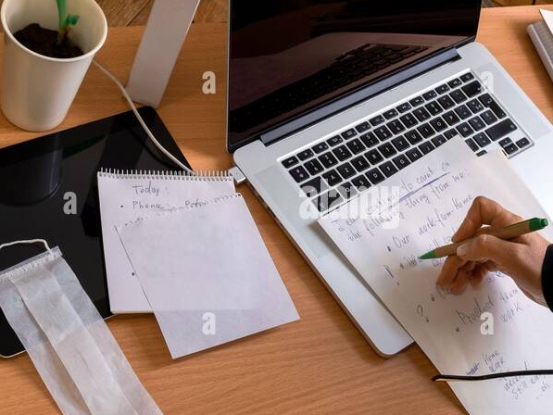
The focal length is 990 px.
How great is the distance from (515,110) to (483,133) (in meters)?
0.06

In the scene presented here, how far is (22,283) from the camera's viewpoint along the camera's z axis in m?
1.06

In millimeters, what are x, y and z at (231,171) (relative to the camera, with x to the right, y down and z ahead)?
(-53, -42, 1180)

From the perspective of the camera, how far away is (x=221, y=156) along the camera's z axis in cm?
119

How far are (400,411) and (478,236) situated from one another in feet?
0.70

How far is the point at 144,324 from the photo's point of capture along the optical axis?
1072 mm

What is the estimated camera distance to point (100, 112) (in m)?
1.21

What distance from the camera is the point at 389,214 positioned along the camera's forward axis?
3.85 ft

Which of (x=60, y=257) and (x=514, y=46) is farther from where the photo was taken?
(x=514, y=46)

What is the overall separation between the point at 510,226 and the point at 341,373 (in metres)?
0.25

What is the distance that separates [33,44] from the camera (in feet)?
3.66

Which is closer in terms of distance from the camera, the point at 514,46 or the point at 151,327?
the point at 151,327

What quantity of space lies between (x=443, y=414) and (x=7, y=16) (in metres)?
0.64

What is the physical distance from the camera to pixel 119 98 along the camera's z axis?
1.22 m

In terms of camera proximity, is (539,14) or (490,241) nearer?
(490,241)

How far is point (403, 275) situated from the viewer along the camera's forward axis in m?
1.13

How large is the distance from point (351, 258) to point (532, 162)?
0.31 m

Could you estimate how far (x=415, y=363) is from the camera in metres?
1.10

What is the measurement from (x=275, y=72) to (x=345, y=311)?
0.93 ft

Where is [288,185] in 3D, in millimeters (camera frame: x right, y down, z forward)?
(15, -25, 1168)

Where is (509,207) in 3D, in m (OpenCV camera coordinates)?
(0.29, 0.00, 1.21)
